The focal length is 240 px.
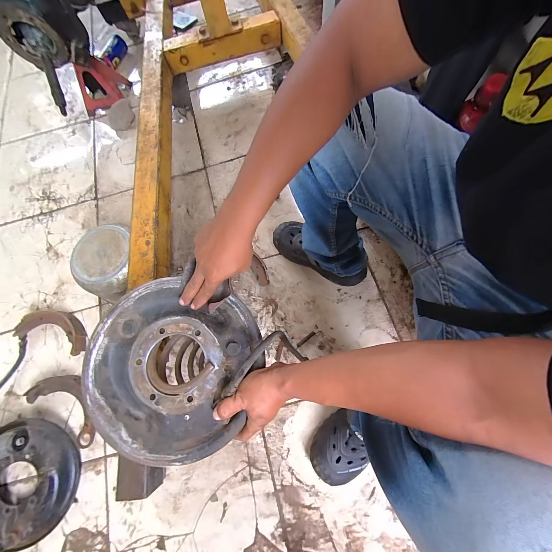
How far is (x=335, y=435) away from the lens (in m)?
0.54

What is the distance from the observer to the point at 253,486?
56.9cm

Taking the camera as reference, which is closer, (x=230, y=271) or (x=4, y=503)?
(x=230, y=271)

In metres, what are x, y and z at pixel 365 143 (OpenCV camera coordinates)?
(0.120, -0.179, 0.329)

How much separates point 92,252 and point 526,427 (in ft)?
2.75

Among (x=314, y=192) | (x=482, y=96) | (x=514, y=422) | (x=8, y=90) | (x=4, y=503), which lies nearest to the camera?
(x=514, y=422)

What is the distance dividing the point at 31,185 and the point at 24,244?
9.15 inches

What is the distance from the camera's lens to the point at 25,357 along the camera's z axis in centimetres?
69.1

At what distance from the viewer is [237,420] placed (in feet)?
1.18

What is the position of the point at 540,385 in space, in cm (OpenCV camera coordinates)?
(18.8, 7.8, 17.3)

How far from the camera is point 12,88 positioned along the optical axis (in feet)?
3.34

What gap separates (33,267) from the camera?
782mm

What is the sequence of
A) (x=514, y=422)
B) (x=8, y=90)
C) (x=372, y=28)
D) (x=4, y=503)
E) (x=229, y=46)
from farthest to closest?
(x=8, y=90) > (x=229, y=46) > (x=4, y=503) > (x=372, y=28) > (x=514, y=422)

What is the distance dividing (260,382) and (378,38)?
389mm

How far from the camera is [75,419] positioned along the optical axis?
2.082 feet

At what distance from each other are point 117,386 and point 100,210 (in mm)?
698

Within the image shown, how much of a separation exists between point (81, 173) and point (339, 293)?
998 mm

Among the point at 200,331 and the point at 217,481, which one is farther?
the point at 217,481

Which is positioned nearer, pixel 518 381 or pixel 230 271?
pixel 518 381

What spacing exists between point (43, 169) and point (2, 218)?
21.9 cm

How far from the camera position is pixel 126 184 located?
2.859 ft

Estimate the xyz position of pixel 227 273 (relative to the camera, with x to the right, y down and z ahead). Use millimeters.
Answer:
(-68, -3, 345)

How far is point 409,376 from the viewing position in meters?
0.24
